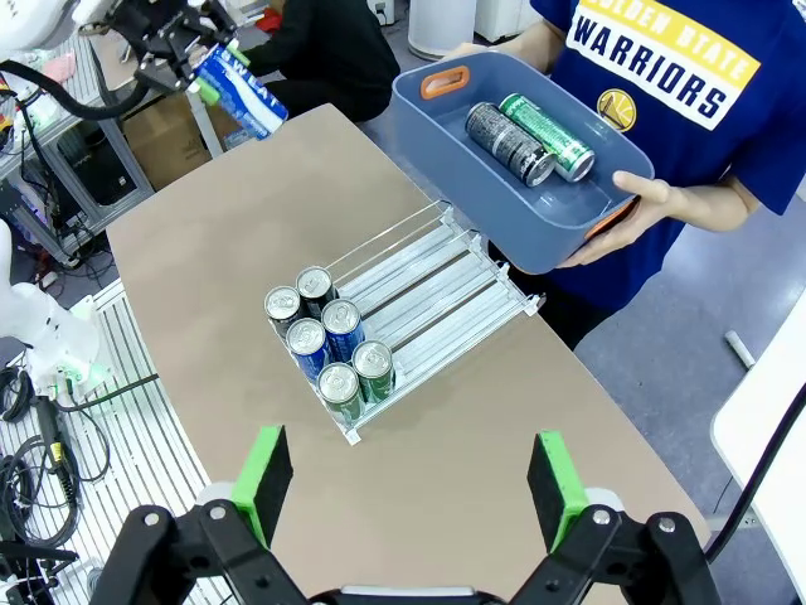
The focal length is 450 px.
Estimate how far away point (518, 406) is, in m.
0.68
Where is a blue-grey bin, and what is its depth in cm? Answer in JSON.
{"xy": [538, 223], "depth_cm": 42.5}
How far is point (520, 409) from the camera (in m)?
0.68
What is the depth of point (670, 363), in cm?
168.2
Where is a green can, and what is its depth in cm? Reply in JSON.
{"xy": [574, 156], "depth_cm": 48.3}
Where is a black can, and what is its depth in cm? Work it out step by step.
Position in the image: (315, 284)
Edge pixels: (302, 298), (332, 285)
Apparent size = sqrt((332 - 302)**2 + (298 - 285)**2) = 33 px
Physical size ~ 4.6 cm
Depth = focal length * physical size / apparent size = 450 * 4.6 / 33 = 62.7 cm
